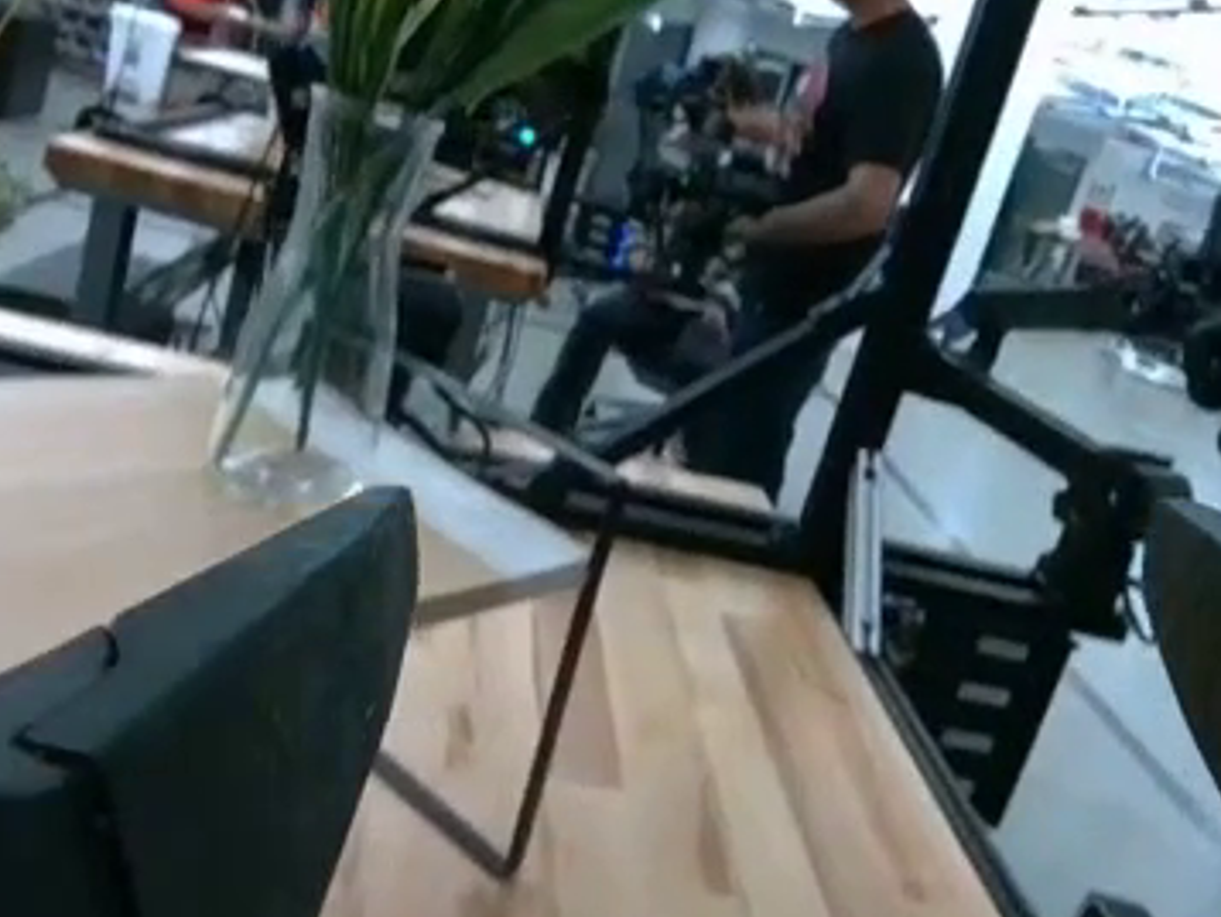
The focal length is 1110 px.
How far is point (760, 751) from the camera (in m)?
0.609
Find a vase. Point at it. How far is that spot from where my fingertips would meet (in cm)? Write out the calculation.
Where the fingertips would meet: pixel (800, 555), depth ≈ 11.0 cm
Vase: pixel (299, 422), depth ≈ 40.4 cm
Ahead = object depth − fingertip depth = 40.4 − 11.0 = 29.4 cm
Right of the fingertips ≈ -15.6 cm
Down from the fingertips ≈ 0.3 cm
Straight-line distance = √(ahead² + right² + down²) = √(29.4² + (-15.6)² + 0.3²) = 33.3 cm
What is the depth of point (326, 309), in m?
0.394
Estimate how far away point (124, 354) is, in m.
0.875
